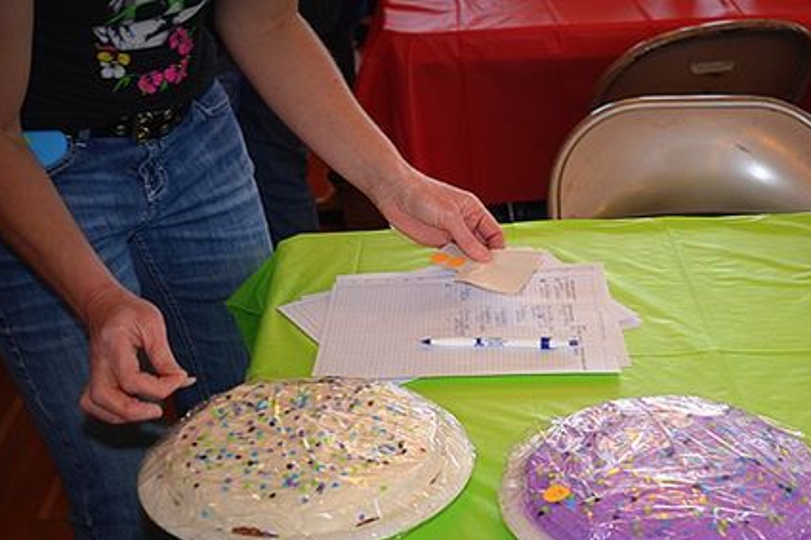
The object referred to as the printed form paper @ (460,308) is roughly 0.3 m long.
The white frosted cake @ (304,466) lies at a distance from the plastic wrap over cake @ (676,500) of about 0.3 m.
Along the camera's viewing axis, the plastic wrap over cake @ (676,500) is 1.4 m out.
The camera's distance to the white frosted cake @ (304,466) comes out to 1.4 m.
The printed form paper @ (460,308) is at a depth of 1.8 m.
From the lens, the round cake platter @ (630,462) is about 1.5 m away.
